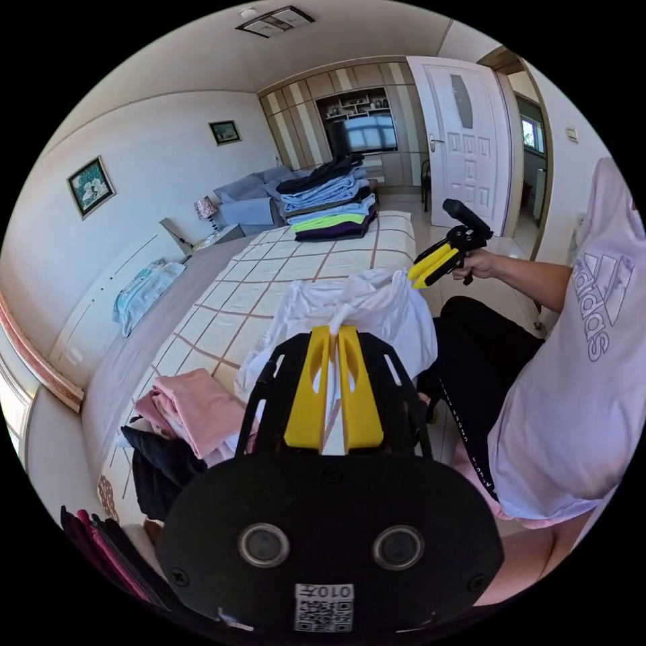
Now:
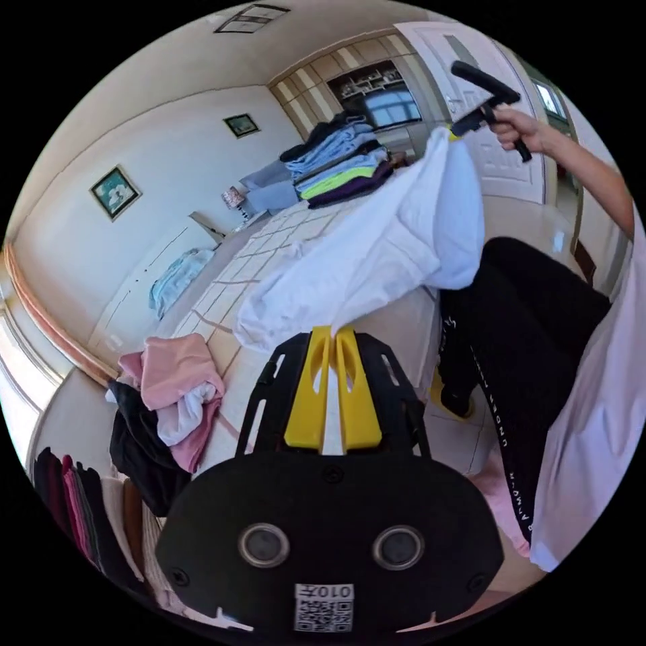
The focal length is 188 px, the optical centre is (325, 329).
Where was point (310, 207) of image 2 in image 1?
[297, 240]
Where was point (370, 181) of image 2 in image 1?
[358, 227]
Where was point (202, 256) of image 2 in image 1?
[172, 268]
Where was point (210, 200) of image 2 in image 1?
[182, 206]
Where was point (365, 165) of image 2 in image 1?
[357, 212]
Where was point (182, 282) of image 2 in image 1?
[150, 296]
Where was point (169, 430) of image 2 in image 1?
hidden
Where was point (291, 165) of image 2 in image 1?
[286, 197]
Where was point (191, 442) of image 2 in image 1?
hidden
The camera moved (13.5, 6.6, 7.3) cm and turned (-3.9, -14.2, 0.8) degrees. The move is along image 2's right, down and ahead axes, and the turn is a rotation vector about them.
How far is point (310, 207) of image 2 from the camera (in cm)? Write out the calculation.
Same point in image 1: (297, 240)
Lens distortion: too large to triangulate
Estimated depth ≈ 77.0 cm
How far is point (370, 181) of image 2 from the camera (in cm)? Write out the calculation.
Same point in image 1: (358, 227)
Lens distortion: too large to triangulate
Estimated depth ≈ 55.6 cm
